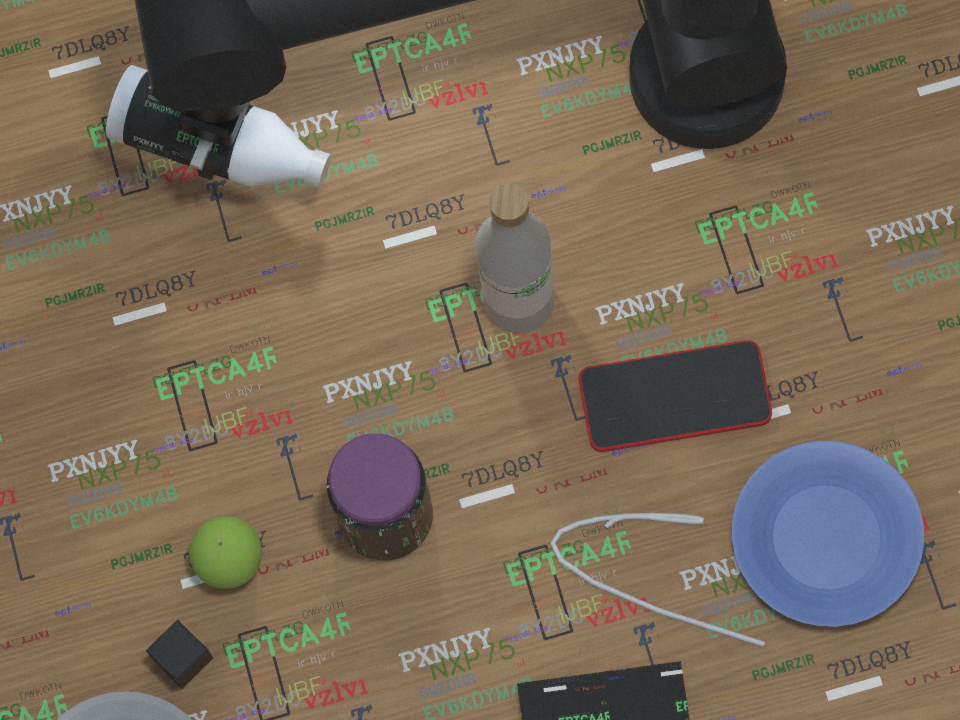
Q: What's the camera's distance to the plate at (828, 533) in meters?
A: 2.33
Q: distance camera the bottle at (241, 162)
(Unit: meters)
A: 2.34
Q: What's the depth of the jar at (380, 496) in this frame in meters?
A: 2.24
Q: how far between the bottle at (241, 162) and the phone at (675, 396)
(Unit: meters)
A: 0.41
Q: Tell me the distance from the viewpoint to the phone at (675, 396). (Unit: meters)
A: 2.37
